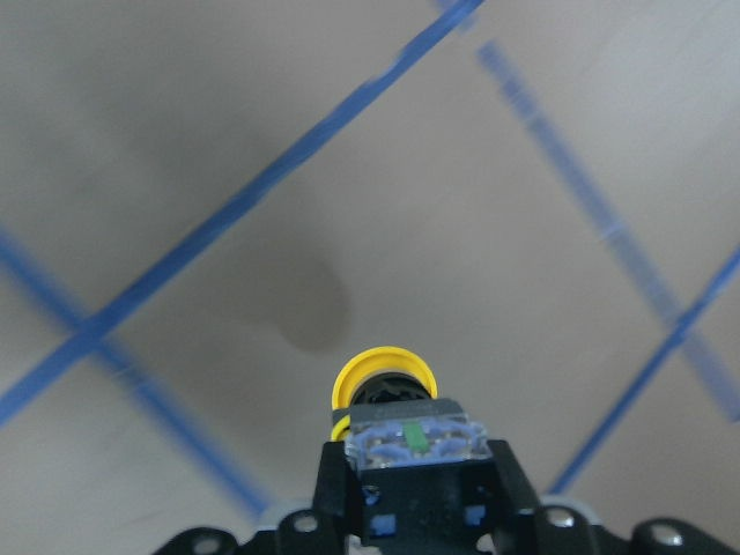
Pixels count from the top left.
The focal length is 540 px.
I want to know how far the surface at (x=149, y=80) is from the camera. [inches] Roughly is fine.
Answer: about 10 inches
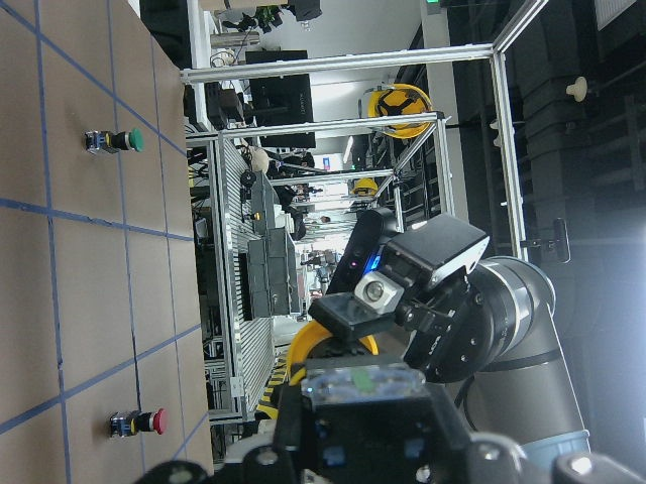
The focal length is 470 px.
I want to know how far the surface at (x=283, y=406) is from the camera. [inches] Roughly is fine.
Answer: about 6 inches
